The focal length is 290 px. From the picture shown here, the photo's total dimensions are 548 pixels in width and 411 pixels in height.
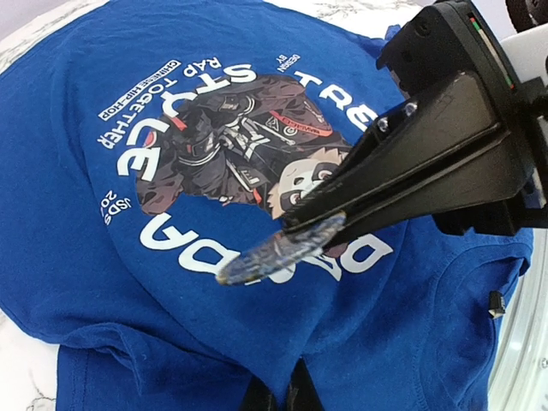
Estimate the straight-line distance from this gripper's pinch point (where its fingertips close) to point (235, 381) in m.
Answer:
0.051

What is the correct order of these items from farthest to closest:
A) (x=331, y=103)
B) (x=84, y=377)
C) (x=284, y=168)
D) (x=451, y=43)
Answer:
(x=331, y=103) > (x=284, y=168) > (x=84, y=377) > (x=451, y=43)

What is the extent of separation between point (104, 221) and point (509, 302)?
0.958 ft

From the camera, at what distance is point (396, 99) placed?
0.258m

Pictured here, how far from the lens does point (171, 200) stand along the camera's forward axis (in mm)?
167

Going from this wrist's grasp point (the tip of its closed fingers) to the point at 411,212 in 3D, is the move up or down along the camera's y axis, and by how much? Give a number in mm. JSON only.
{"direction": "up", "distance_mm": 53}

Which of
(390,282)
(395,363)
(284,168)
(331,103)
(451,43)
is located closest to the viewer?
(451,43)

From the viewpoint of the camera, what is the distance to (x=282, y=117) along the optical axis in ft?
0.703

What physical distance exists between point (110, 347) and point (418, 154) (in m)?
0.162

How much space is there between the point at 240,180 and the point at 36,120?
204 millimetres

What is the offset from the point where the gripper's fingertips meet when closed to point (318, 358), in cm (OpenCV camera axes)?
(1.9, 2.4, 4.4)

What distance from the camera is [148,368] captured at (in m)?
0.115

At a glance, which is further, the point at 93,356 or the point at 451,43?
the point at 93,356

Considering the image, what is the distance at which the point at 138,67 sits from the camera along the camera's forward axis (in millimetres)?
231

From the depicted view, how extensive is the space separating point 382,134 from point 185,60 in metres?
0.215

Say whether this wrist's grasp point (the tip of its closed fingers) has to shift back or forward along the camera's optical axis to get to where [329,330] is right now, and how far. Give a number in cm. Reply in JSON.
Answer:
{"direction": "forward", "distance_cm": 4.6}

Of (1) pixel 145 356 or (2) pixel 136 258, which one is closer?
(1) pixel 145 356

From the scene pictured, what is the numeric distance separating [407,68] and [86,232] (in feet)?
0.647

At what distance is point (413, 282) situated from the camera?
170mm

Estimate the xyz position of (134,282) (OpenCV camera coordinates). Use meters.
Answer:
(-0.080, 0.039, 0.143)

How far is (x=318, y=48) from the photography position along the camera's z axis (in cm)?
28.3

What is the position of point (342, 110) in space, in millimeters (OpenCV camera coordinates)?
(54, -86, 232)

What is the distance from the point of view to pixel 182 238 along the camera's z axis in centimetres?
15.4

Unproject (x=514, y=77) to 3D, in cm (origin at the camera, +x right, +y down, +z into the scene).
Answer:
(8.6, -4.9, 7.4)

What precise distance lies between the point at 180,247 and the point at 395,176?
0.116m

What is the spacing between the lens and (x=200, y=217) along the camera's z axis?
0.536 ft
